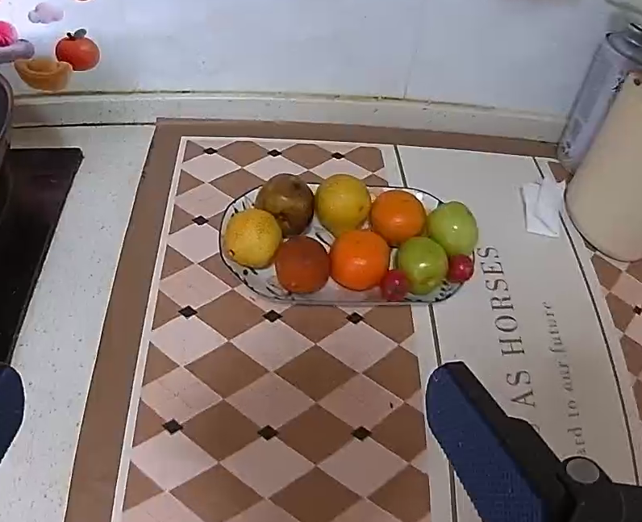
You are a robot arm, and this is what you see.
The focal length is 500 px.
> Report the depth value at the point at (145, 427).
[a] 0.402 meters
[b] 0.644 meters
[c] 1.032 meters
[a]
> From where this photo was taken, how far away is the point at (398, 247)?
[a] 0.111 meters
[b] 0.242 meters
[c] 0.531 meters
[c]
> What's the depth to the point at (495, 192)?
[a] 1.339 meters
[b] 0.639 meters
[b]
